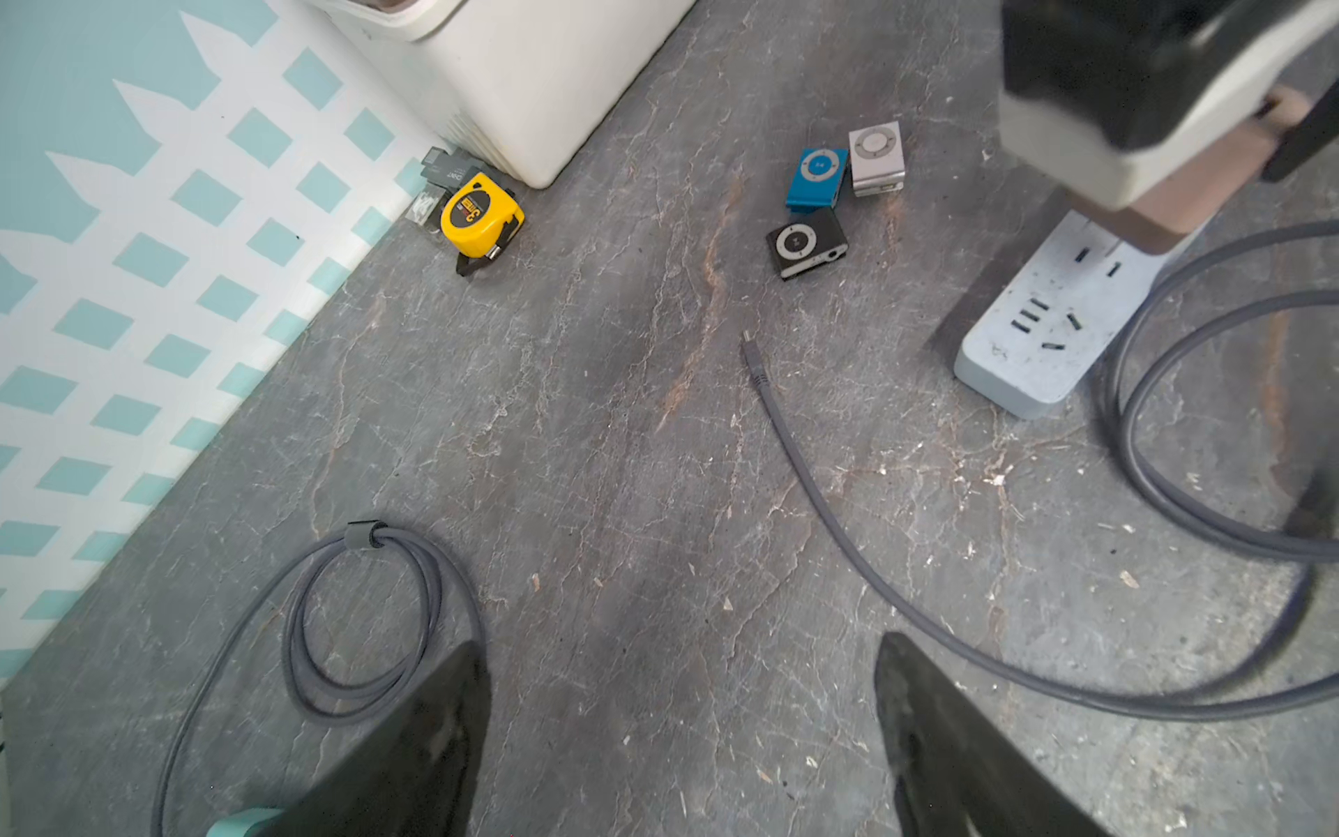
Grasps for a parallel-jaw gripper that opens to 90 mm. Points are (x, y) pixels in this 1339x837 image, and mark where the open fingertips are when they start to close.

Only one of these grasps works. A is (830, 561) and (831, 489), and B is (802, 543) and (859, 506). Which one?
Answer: B

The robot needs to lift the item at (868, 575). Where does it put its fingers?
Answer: [[805, 540], [854, 506]]

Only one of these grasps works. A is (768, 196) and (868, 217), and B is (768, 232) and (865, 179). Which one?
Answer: A

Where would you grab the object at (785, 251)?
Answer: [[775, 196], [878, 212]]

